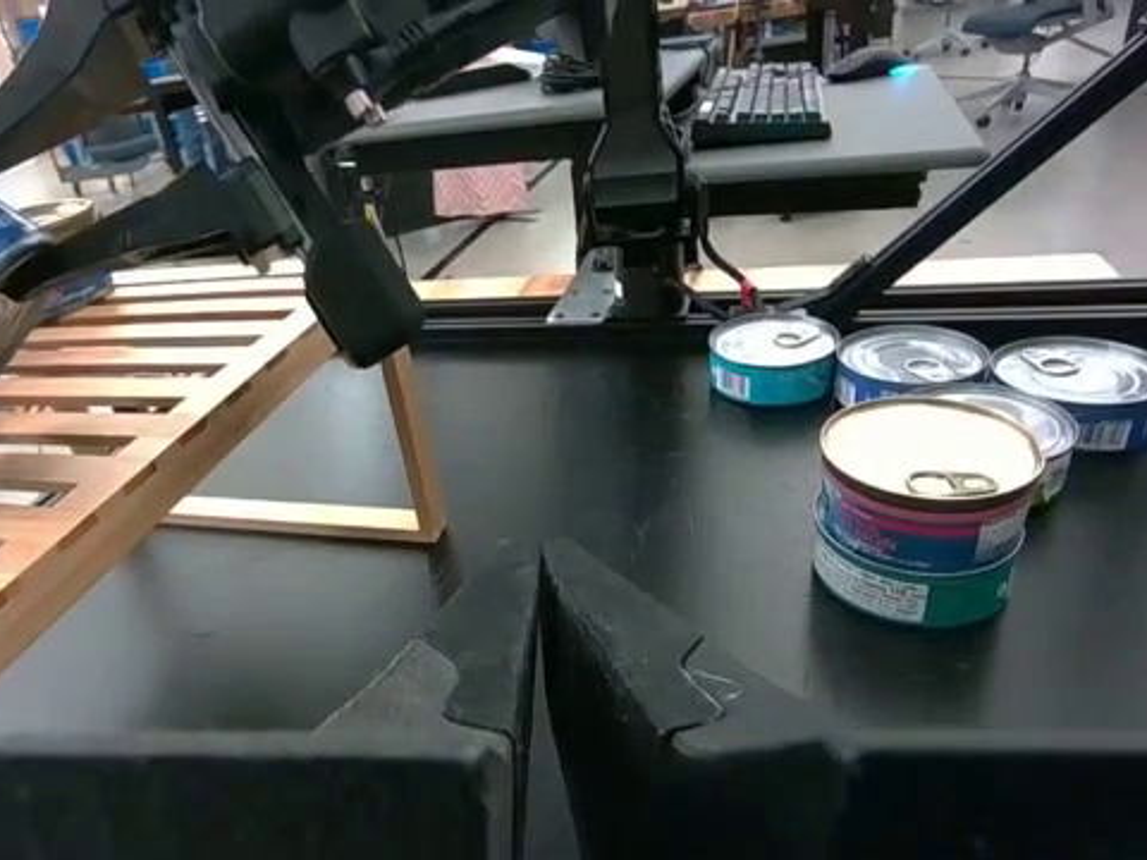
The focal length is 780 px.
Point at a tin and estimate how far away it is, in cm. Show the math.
Pixel: (897, 359)
Edges: (836, 371), (979, 343)
Size in pixels = sqrt((979 - 836)**2 + (371 - 343)**2) = 146 px
Real size ~ 9.2 cm
Depth = focal length * real size / size in pixels = 780 * 9.2 / 146 = 49.2 cm
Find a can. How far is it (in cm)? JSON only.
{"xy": [1105, 378], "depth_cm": 43.1}
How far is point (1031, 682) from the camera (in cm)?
30.8
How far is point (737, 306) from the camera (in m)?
0.619
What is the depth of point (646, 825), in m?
0.063
